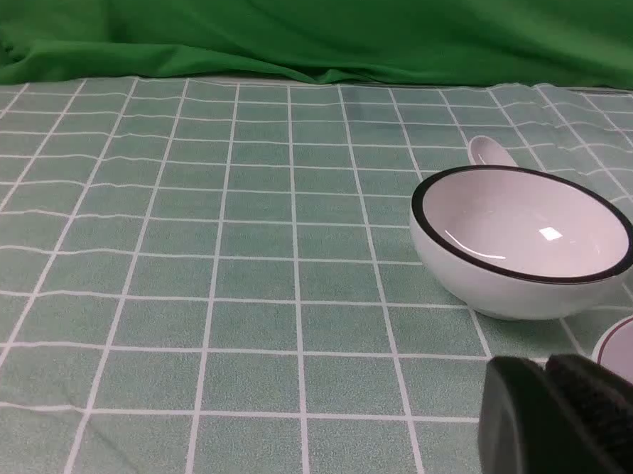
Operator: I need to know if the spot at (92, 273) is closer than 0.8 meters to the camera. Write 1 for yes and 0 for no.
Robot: 1
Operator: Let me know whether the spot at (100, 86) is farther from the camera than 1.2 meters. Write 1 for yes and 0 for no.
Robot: 0
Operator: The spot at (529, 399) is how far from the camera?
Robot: 0.101 meters from the camera.
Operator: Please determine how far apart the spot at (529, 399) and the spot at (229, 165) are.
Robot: Roughly 0.387 meters.
